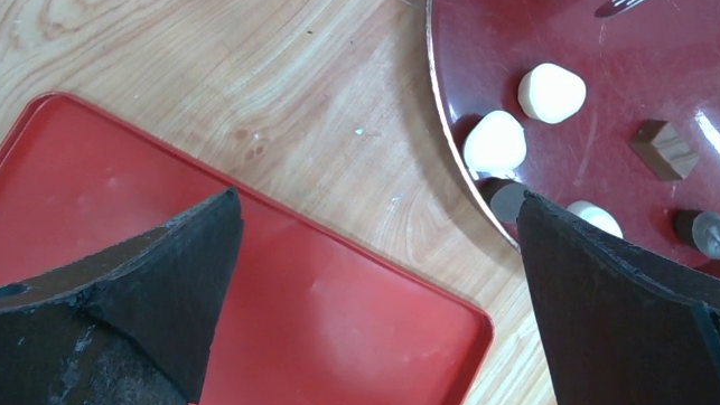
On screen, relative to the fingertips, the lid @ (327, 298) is lower.
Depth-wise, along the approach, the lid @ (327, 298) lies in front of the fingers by 1.3 centimetres.
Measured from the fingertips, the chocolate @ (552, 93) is 14.3 centimetres away.
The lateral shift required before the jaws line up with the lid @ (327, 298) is 2.7 centimetres to the left.
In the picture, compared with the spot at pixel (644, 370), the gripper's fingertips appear higher.
